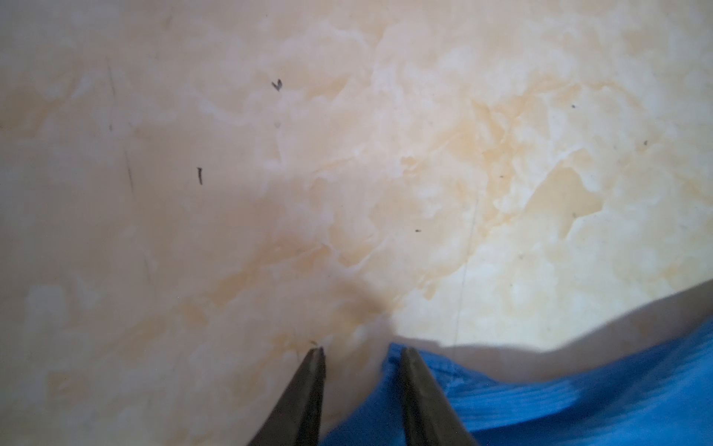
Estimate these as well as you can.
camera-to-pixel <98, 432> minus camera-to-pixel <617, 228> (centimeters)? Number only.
-3.7

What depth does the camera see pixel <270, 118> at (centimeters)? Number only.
10.6

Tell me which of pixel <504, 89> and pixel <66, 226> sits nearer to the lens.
pixel <66, 226>

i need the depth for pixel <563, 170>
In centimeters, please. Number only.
12.3

